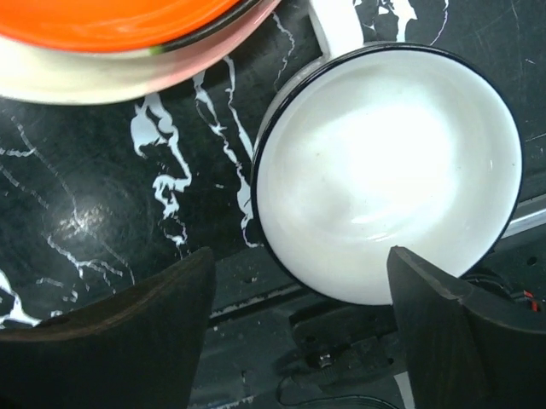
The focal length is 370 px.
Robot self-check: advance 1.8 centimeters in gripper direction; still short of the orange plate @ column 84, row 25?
yes
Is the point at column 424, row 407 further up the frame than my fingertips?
no
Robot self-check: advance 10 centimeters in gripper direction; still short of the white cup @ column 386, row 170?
no
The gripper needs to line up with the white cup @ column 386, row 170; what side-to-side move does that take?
1.7 inches right
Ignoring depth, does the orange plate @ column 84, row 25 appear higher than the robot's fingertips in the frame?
yes
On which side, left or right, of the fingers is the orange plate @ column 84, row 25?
left
